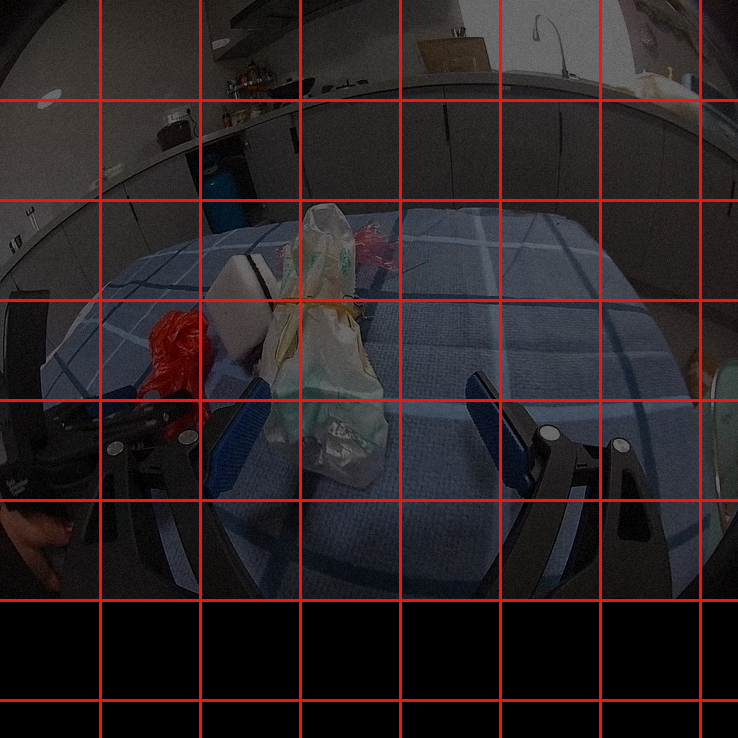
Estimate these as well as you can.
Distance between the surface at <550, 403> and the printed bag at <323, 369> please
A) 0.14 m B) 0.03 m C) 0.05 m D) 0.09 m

A

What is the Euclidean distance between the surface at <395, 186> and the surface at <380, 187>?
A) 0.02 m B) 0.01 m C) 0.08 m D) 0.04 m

C

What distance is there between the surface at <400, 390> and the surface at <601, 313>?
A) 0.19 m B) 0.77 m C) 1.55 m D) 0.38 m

A

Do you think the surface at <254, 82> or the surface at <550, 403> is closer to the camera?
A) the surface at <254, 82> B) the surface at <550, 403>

B

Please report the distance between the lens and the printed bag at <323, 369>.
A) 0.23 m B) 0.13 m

B

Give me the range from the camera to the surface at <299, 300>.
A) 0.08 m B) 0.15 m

B

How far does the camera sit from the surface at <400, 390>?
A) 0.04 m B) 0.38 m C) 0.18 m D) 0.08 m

C

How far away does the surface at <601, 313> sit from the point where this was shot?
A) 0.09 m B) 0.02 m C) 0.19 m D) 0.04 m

C

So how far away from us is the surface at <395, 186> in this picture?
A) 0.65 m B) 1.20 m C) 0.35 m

B

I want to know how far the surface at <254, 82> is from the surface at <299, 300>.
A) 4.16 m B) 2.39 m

B

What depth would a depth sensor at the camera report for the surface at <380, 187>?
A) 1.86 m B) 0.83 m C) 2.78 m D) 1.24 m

D

